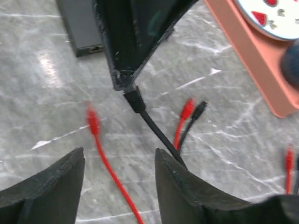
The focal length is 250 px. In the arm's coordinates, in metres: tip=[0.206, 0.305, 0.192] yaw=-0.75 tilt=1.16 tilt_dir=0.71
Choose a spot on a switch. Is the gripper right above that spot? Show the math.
Switch: pixel (78, 19)
Where the gripper would land: (87, 175)
Offset right in the image ≈ -0.026 m
Offset up in the image ≈ 0.210 m
Image right, in the arm's axes = (cos(yaw), sin(yaw)) = (cos(-0.75), sin(-0.75)) = (0.732, -0.682)
Image up, in the arm's axes = (-sin(yaw), cos(yaw)) = (0.682, 0.732)
Move = offset right · image right + offset up · image up = -0.026 · (0.732, -0.682) + 0.210 · (0.682, 0.732) = (0.124, 0.171) m
Target = tip + move = (0.206, 0.305) + (0.124, 0.171) = (0.330, 0.476) m
Length of the move = √(0.124² + 0.171²) = 0.211 m
Lined up (within 0.02 m)? 0.211 ≥ 0.02, so no
